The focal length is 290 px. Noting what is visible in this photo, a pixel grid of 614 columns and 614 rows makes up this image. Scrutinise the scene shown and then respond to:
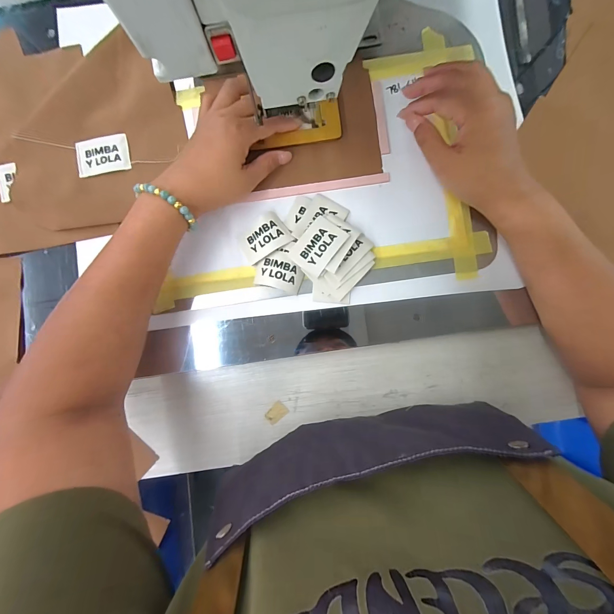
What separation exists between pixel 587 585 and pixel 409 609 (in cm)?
8.9

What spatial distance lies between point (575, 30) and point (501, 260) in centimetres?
27.3

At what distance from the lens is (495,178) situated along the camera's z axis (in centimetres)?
26.1

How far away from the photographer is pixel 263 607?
0.517 ft

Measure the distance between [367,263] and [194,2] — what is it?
0.23m

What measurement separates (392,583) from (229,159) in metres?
0.34

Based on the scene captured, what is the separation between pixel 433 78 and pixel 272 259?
23.1 cm

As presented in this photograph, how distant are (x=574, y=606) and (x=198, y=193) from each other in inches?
14.31

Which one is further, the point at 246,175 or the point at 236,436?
the point at 236,436

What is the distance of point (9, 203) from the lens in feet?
1.03

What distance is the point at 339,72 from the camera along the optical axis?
0.718ft

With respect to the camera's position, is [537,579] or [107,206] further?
[107,206]

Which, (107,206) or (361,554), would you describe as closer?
(361,554)

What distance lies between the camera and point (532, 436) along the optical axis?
0.20 meters

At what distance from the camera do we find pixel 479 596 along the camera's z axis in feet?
0.49

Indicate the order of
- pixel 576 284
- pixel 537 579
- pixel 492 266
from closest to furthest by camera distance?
1. pixel 537 579
2. pixel 576 284
3. pixel 492 266

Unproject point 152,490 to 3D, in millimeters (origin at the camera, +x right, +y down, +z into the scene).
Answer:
(-292, 347, 547)

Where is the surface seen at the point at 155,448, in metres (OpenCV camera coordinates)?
(-0.174, 0.163, 0.333)

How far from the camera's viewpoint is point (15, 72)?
327mm

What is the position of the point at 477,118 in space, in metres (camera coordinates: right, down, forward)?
(0.145, -0.160, 0.245)

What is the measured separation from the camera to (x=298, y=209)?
0.32 metres

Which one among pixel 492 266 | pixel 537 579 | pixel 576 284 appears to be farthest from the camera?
pixel 492 266

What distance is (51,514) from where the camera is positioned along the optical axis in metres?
0.18
